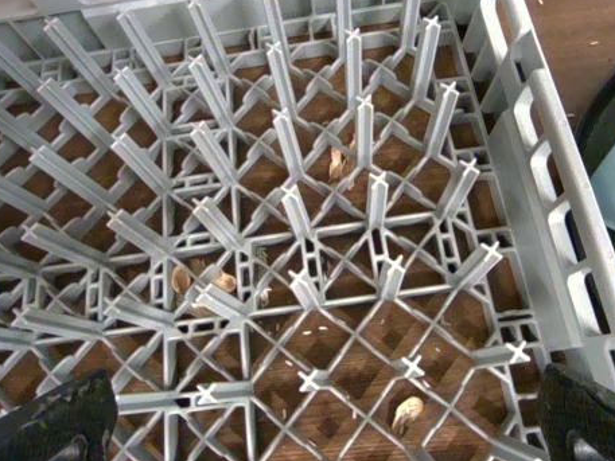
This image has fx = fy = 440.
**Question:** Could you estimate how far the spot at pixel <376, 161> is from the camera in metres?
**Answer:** 0.353 meters, roughly.

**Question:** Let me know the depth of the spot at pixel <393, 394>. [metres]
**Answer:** 0.295 meters.

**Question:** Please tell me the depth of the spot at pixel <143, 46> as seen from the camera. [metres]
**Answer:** Roughly 0.358 meters from the viewpoint.

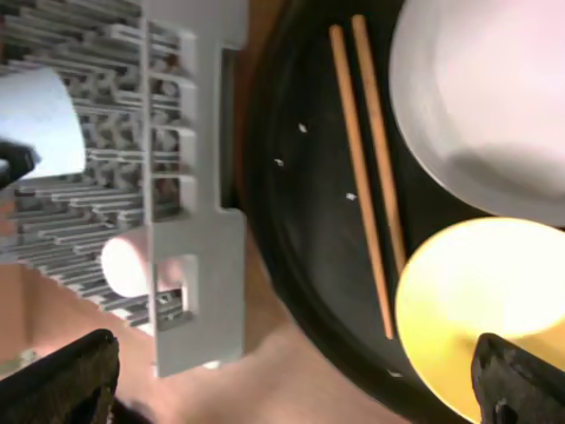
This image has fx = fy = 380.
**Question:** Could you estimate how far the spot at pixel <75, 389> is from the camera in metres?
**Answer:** 0.079 meters, roughly.

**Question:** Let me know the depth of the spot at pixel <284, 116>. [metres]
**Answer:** 0.335 meters.

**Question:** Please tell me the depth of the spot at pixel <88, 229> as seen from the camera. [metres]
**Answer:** Roughly 0.562 meters from the viewpoint.

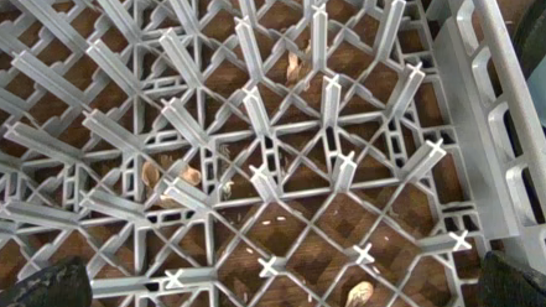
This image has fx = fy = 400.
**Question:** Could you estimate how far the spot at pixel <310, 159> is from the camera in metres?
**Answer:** 0.323 meters, roughly.

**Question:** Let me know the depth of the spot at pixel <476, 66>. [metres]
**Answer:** 0.272 meters.

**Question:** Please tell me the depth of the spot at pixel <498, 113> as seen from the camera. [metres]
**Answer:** Roughly 0.256 meters from the viewpoint.

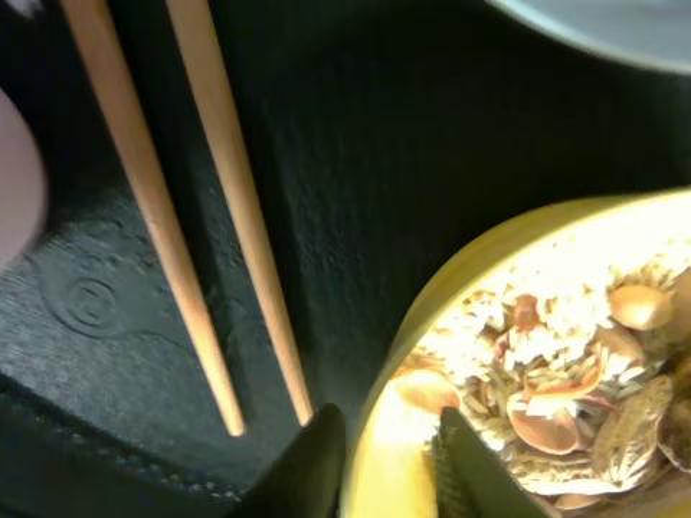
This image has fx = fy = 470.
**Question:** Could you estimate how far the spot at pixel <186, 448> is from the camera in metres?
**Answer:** 0.144 meters, roughly.

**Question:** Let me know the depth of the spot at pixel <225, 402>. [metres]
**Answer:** 0.134 meters.

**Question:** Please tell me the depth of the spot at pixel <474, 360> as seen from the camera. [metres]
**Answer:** Roughly 0.106 meters from the viewpoint.

